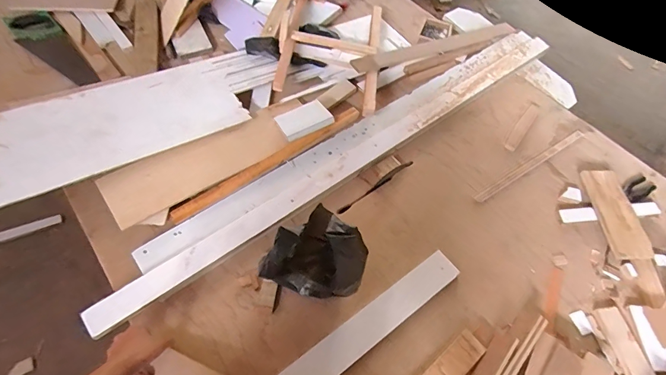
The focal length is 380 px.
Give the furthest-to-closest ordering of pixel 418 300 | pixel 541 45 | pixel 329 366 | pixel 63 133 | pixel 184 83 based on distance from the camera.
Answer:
pixel 541 45 → pixel 184 83 → pixel 63 133 → pixel 418 300 → pixel 329 366

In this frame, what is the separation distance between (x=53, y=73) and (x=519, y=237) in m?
1.300

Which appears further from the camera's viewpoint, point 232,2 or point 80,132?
point 232,2

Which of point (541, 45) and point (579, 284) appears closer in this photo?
point (579, 284)

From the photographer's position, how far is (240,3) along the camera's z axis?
4.111 feet

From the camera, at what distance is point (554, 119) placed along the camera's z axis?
3.420 feet

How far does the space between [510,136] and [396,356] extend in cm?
65.5

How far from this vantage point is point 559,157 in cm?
97.7

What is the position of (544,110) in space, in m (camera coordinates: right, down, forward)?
(0.595, -0.218, 1.062)

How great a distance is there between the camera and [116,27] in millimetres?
1207

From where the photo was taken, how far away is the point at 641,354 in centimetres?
70.7

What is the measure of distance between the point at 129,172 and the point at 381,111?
0.623 m

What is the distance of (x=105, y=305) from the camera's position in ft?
2.233

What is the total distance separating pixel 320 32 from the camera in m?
1.122

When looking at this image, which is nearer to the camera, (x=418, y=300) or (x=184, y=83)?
(x=418, y=300)

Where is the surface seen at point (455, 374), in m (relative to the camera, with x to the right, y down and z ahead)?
(0.220, 0.335, 0.675)

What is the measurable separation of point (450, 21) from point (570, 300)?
919 millimetres

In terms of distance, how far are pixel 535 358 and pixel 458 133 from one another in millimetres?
569

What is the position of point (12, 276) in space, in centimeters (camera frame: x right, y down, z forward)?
(-121.9, 33.9, 143.1)

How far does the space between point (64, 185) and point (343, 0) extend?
1.035 metres

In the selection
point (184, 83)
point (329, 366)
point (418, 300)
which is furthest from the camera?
point (184, 83)

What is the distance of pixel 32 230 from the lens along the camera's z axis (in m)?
1.525

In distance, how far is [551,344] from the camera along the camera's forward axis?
26.90 inches
